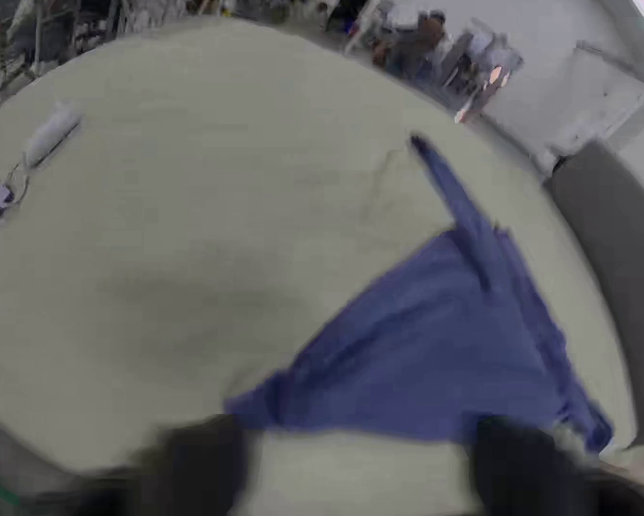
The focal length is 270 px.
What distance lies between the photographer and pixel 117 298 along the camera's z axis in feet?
0.608

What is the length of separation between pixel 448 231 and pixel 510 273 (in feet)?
0.523

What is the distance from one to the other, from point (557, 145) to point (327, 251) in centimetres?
884.9

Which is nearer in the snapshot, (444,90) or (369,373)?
(369,373)

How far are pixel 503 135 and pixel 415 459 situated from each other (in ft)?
27.796

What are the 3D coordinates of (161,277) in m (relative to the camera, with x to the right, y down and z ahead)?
(-0.140, 0.013, 0.211)

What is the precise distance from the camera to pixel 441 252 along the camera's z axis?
0.381 meters

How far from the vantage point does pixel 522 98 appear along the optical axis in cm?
503.5

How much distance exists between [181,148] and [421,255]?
350 mm

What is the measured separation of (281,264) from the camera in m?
0.265

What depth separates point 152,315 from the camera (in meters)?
0.191

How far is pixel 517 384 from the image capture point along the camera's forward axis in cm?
28.9

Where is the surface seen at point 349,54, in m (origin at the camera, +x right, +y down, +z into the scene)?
(0.307, -3.049, 3.346)

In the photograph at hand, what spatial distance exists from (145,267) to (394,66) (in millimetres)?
4939

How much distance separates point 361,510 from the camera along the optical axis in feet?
0.501

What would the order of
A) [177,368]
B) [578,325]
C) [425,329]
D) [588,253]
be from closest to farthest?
[177,368] → [425,329] → [578,325] → [588,253]

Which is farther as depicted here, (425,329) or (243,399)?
(425,329)

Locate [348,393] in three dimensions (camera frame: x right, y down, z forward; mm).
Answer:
(21, 114, 209)

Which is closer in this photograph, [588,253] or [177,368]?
[177,368]

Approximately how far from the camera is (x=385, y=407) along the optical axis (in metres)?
0.215

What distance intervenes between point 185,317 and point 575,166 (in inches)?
69.20

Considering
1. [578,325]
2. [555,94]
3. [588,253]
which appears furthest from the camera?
[555,94]

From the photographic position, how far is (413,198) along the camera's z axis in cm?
44.4
